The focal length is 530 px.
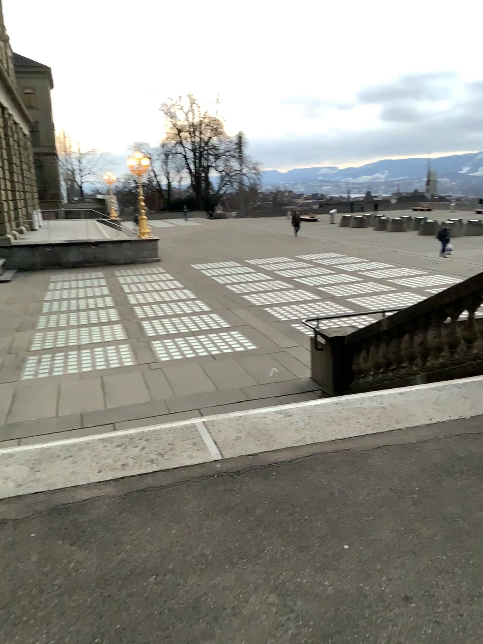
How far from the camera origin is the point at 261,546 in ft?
7.69

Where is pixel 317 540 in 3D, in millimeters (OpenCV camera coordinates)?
(340, 1004, 2371)

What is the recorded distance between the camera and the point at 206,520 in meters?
2.54

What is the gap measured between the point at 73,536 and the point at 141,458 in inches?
29.6

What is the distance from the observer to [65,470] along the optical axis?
3.04m

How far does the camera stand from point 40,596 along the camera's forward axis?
2086 mm

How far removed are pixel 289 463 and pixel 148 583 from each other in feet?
3.74

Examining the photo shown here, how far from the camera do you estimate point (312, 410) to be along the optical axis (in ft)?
12.4

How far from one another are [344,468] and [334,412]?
0.78 metres

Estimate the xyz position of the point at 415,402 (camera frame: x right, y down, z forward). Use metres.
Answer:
(1.26, 0.63, 3.84)

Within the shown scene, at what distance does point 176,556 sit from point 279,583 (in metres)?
0.47

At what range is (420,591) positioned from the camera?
6.77ft

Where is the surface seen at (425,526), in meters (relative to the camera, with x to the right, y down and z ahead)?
(0.85, 0.97, 2.45)

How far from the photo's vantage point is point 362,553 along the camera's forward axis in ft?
7.50

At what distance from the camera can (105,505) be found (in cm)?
270

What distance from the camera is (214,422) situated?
12.0 feet
